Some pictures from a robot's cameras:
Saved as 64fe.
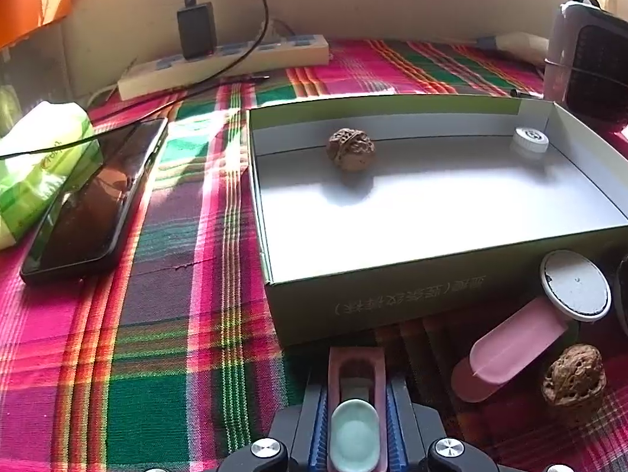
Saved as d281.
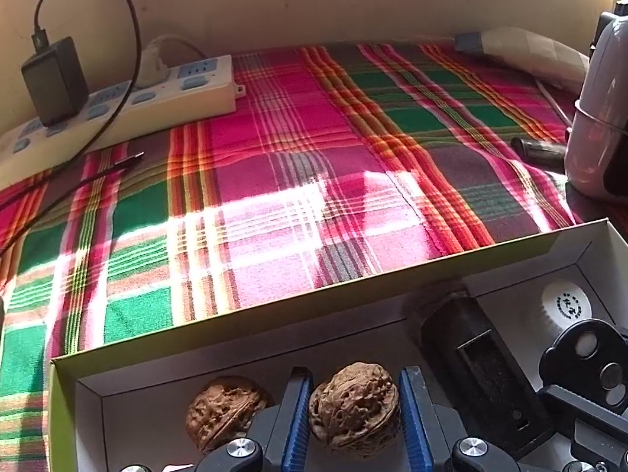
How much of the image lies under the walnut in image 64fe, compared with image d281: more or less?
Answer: more
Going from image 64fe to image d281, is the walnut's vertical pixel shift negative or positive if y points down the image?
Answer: positive
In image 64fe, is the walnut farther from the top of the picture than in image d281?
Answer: no
